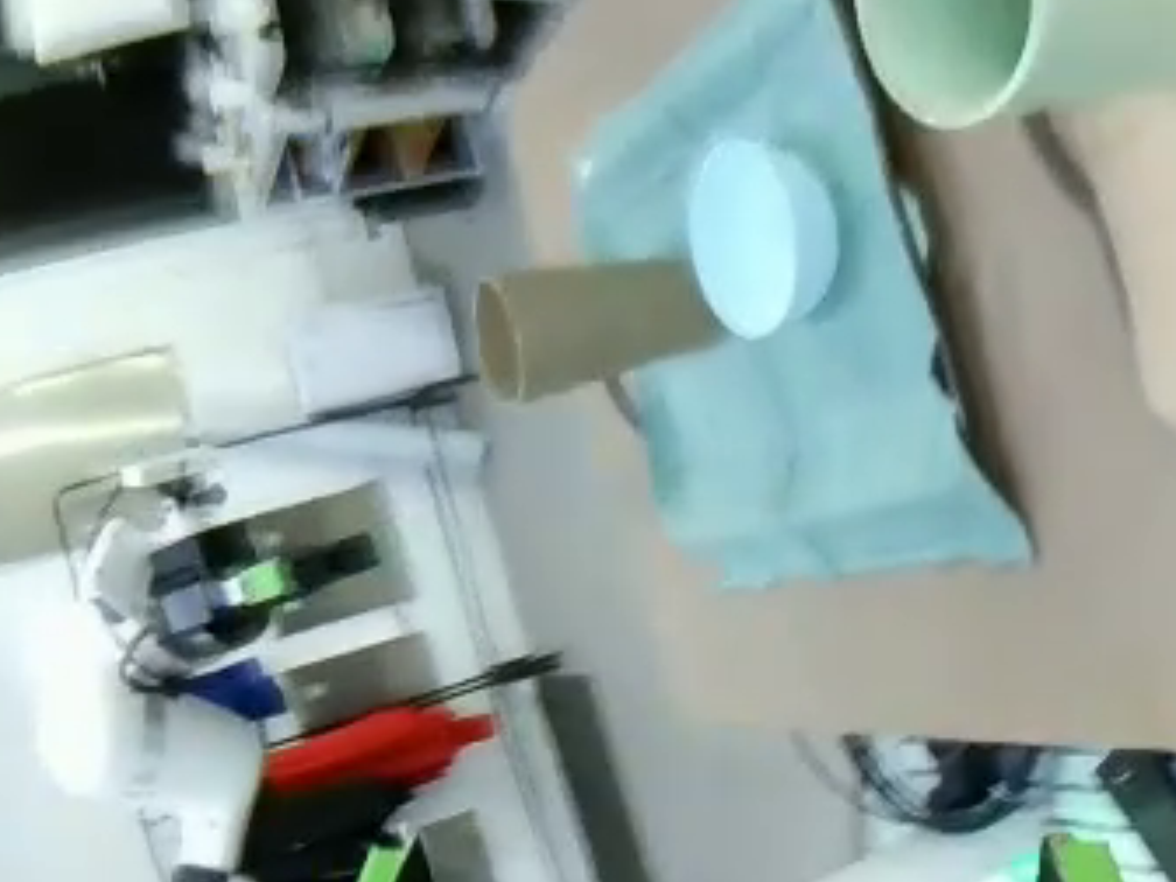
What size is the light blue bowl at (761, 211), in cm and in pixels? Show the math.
Actual size: about 11.2 cm
Edges: (763, 141), (763, 337)
Apparent size = 337 - 141 = 196 px
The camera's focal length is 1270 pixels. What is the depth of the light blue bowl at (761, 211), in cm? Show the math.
Depth = focal length * actual size / apparent size = 1270 * 11.2 / 196 = 72.6 cm
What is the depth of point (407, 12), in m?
2.892
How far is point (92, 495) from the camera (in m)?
3.927
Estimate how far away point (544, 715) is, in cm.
453.7
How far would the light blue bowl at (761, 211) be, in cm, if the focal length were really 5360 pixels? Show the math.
Depth = focal length * actual size / apparent size = 5360 * 11.2 / 196 = 306.3 cm
